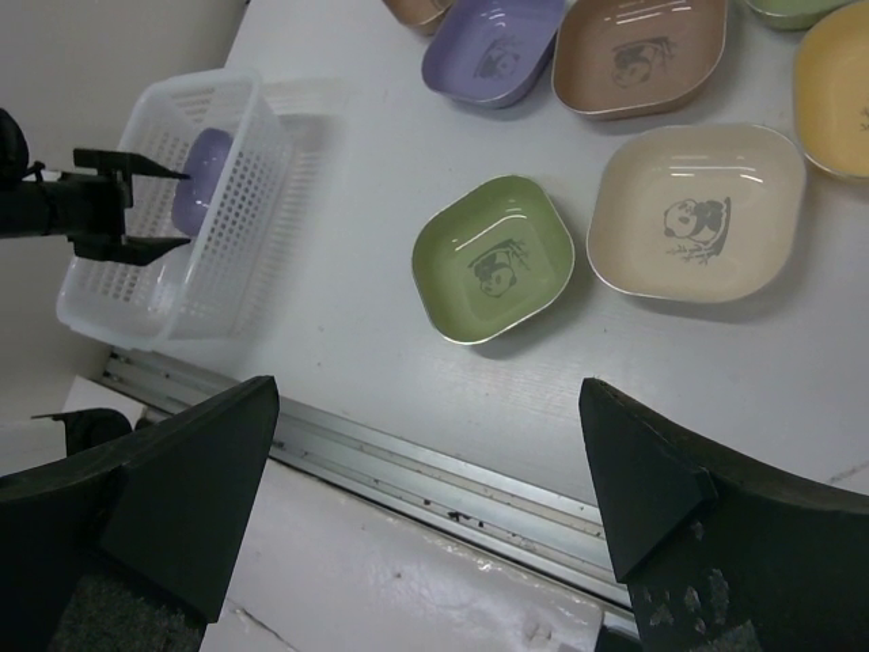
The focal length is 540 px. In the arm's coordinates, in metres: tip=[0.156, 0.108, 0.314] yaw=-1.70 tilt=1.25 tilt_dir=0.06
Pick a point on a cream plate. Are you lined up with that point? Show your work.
Cream plate: pixel (695, 220)
Going straight down, the gripper lands at: (640, 462)
Error right in the picture ≈ 0.064 m
Error up in the picture ≈ 0.186 m
Picture right, in the arm's axes = (cos(yaw), sin(yaw)) = (cos(-1.70), sin(-1.70)) = (-0.129, -0.992)
Picture up, in the arm's axes = (-sin(yaw), cos(yaw)) = (0.992, -0.129)
Move = error right × picture right + error up × picture up = 0.064 × (-0.129, -0.992) + 0.186 × (0.992, -0.129) = (0.176, -0.087) m
New position = tip + move = (0.156, 0.108) + (0.176, -0.087) = (0.332, 0.021) m
Length of the move = √(0.176² + (-0.087)²) = 0.196 m
Lined up (within 0.02 m)? 0.196 ≥ 0.02, so no
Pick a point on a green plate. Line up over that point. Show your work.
Green plate: pixel (493, 257)
Going straight down, the gripper lands at: (640, 462)
Error right in the picture ≈ -0.112 m
Error up in the picture ≈ 0.192 m
Picture right, in the arm's axes = (cos(yaw), sin(yaw)) = (cos(-1.70), sin(-1.70)) = (-0.129, -0.992)
Picture up, in the arm's axes = (-sin(yaw), cos(yaw)) = (0.992, -0.129)
Move = error right × picture right + error up × picture up = -0.112 × (-0.129, -0.992) + 0.192 × (0.992, -0.129) = (0.205, 0.086) m
New position = tip + move = (0.156, 0.108) + (0.205, 0.086) = (0.361, 0.194) m
Length of the move = √(0.205² + 0.086²) = 0.222 m
Already lined up (within 0.02 m)? 0.222 ≥ 0.02, so no
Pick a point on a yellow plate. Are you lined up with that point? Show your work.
Yellow plate: pixel (831, 78)
Going straight down, the gripper lands at: (640, 462)
Error right in the picture ≈ 0.171 m
Error up in the picture ≈ 0.273 m
Picture right, in the arm's axes = (cos(yaw), sin(yaw)) = (cos(-1.70), sin(-1.70)) = (-0.129, -0.992)
Picture up, in the arm's axes = (-sin(yaw), cos(yaw)) = (0.992, -0.129)
Move = error right × picture right + error up × picture up = 0.171 × (-0.129, -0.992) + 0.273 × (0.992, -0.129) = (0.249, -0.205) m
New position = tip + move = (0.156, 0.108) + (0.249, -0.205) = (0.405, -0.097) m
Length of the move = √(0.249² + (-0.205)²) = 0.323 m
Lined up (within 0.02 m)? 0.323 ≥ 0.02, so no
